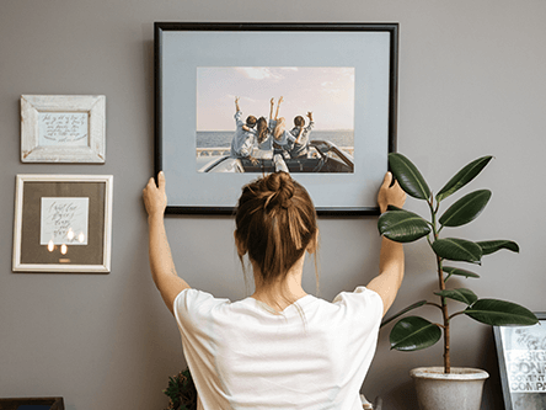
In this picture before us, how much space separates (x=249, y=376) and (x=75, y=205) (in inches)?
35.4

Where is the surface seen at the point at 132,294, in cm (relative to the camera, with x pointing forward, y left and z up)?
(158, 47, -30)

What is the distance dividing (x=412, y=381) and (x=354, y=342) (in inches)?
25.4

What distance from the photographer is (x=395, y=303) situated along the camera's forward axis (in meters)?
1.62

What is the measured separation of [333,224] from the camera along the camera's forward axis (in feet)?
5.33

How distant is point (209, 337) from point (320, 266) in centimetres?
66

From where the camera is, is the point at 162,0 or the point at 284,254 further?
the point at 162,0

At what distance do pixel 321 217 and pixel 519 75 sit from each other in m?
0.83

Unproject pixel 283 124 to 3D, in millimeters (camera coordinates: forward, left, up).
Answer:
(1607, -34, 266)

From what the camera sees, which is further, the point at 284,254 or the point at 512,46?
the point at 512,46

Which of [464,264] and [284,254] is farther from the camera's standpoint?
[464,264]

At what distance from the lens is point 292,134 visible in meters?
1.61

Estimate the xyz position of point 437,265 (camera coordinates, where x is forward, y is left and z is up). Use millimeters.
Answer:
(1635, -548, -201)

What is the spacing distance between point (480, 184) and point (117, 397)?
4.58ft

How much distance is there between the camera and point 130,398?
1563 millimetres

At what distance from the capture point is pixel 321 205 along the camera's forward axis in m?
1.61

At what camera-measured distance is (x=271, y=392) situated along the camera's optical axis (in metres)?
1.02

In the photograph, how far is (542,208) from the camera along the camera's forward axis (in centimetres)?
166

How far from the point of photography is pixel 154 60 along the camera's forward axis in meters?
1.58

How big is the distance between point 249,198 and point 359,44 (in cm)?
82

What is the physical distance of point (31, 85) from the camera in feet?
5.25
